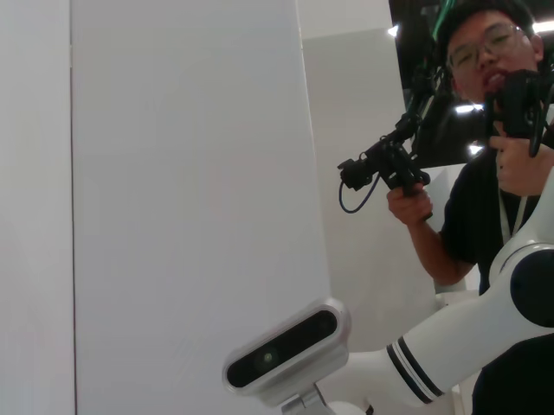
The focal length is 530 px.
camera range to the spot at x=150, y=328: 770 mm.
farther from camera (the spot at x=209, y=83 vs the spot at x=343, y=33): The spot at x=343, y=33.
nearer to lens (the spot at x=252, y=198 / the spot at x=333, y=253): The spot at x=252, y=198.
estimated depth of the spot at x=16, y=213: 663 mm.
